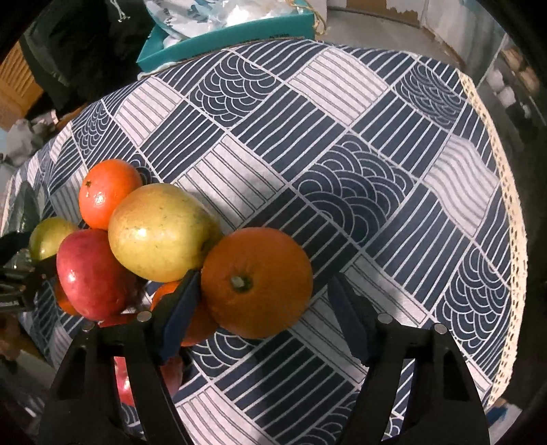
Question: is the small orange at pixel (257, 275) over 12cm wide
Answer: Nope.

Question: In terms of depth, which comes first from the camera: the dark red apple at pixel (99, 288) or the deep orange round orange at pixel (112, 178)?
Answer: Going with the dark red apple.

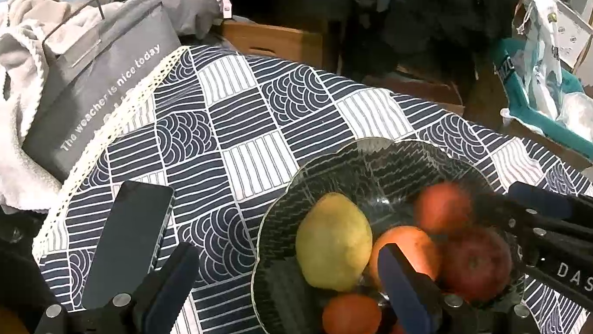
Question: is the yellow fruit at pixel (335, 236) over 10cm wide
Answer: Nope.

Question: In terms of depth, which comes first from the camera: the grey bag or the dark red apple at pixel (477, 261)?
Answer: Going with the dark red apple.

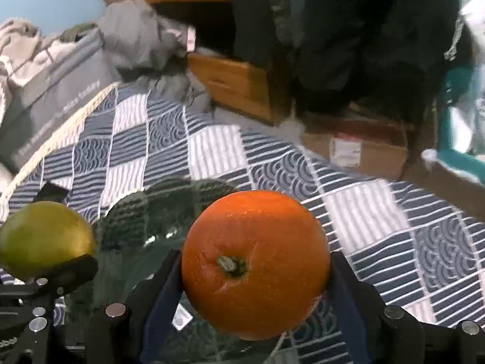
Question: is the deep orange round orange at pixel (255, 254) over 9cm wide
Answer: Nope.

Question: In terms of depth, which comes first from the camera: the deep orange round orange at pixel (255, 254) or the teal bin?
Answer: Going with the deep orange round orange.

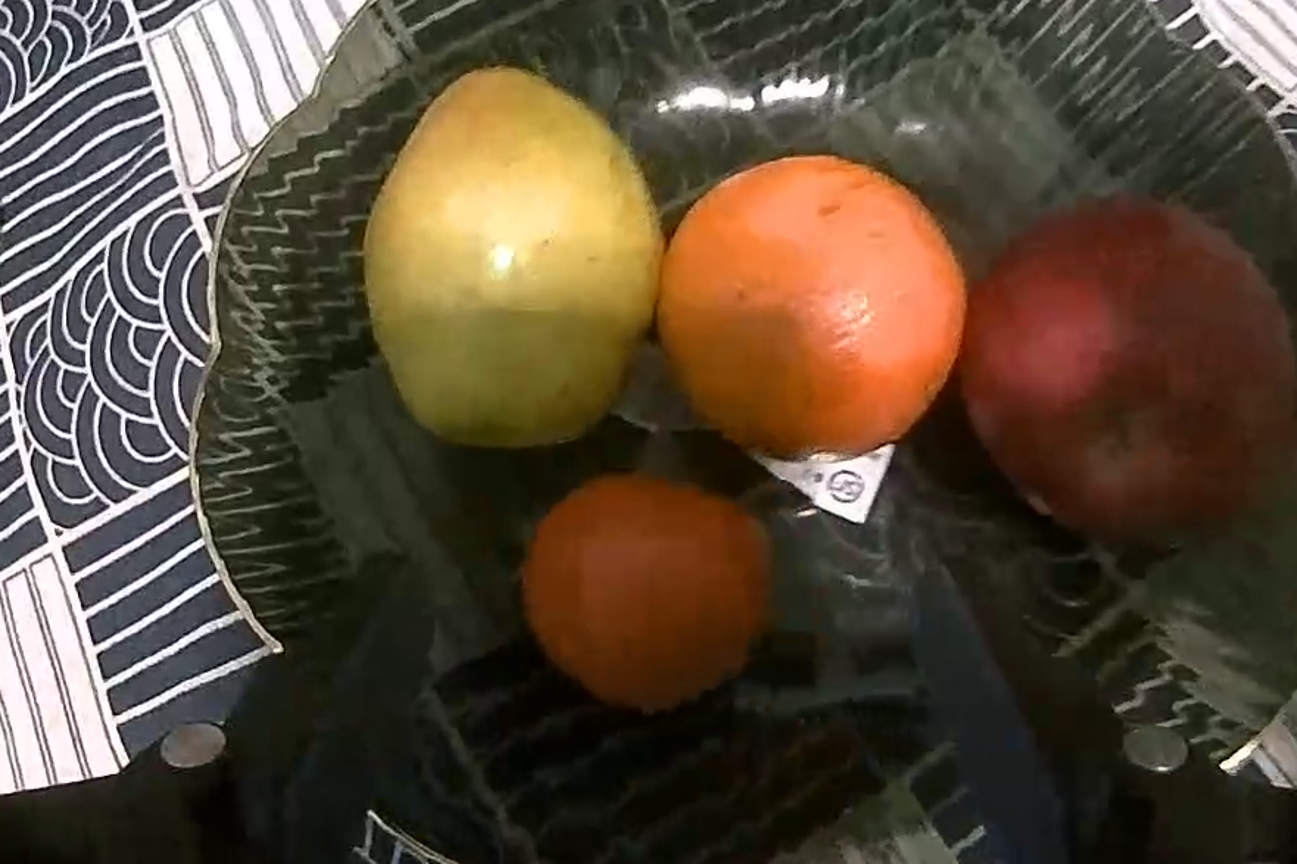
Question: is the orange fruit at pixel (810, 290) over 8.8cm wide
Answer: Nope.

